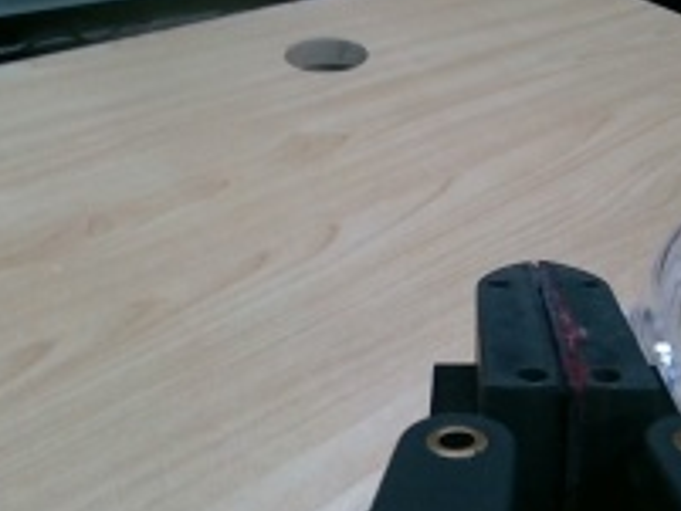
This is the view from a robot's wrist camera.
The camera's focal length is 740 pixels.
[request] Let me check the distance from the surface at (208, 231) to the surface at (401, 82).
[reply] 6.4 inches
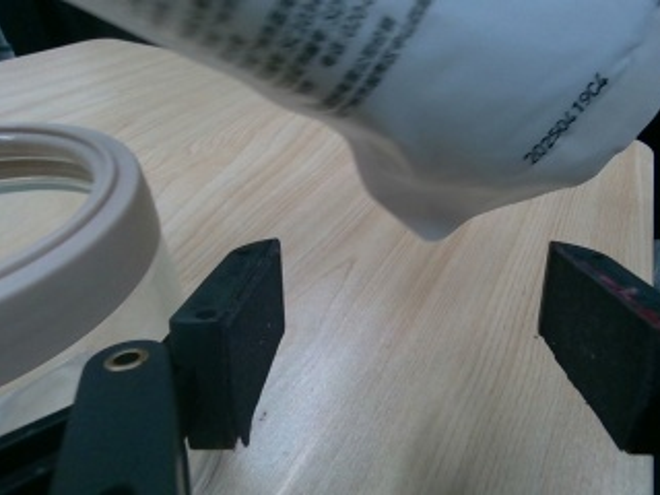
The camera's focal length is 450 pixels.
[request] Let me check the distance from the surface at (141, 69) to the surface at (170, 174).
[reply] 8.9 inches
